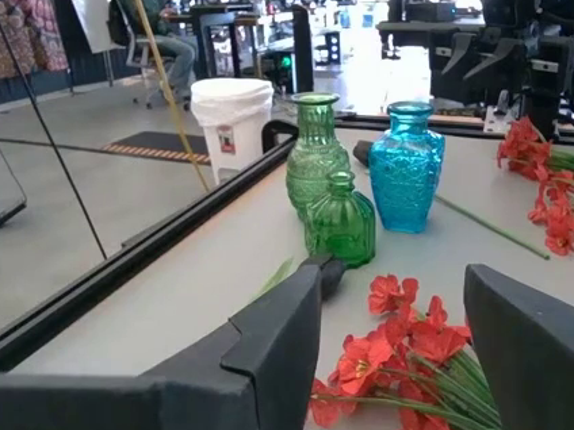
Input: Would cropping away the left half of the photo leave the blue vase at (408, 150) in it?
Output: Yes
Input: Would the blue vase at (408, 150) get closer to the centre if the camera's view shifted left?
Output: No
